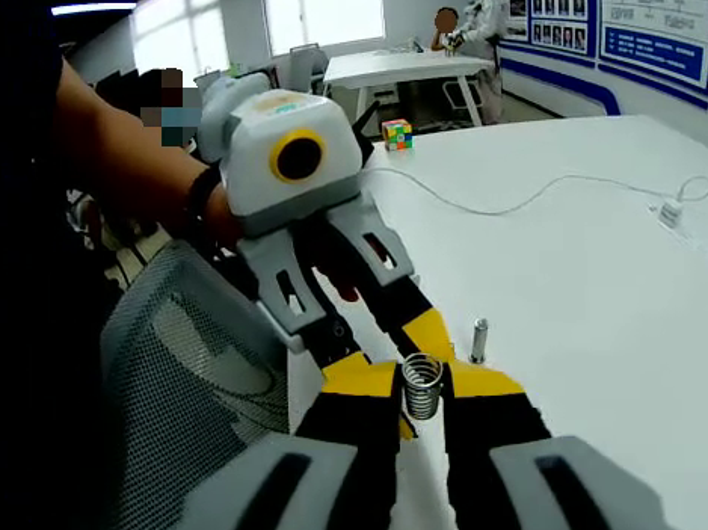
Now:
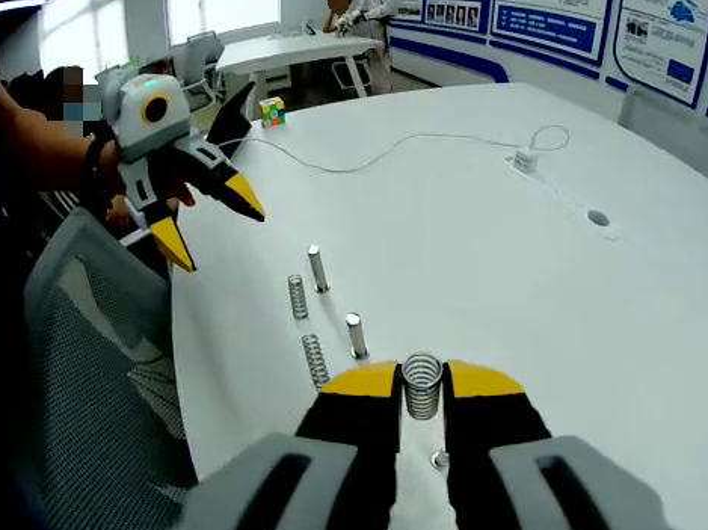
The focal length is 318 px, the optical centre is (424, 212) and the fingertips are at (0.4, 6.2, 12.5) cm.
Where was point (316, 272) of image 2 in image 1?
[476, 346]
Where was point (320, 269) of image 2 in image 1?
[482, 344]
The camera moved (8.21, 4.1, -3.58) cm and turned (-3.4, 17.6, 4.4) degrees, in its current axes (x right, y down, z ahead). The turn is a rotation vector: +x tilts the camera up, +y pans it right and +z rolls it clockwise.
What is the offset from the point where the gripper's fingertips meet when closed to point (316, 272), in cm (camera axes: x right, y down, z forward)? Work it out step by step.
In image 1: (476, 346)
Lens distortion: too large to triangulate
Depth ≈ 30.5 cm
Right of the camera ≈ -10.9 cm
Down from the camera ≈ 6.0 cm
From the fingertips = (right, down, depth) - fingertips = (-10.9, 6.0, 30.5) - (0.4, 6.2, 12.5) = (-11.3, -0.2, 18.0) cm
Between the fingers? no
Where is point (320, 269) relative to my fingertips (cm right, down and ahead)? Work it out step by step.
In image 1: (482, 344)
Lens distortion: too large to triangulate
Depth ≈ 30.3 cm
Right of the camera ≈ -10.3 cm
Down from the camera ≈ 5.7 cm
From the fingertips = (right, down, depth) - fingertips = (-10.3, 5.7, 30.3) - (0.4, 6.2, 12.5) = (-10.7, -0.5, 17.8) cm
Between the fingers? no
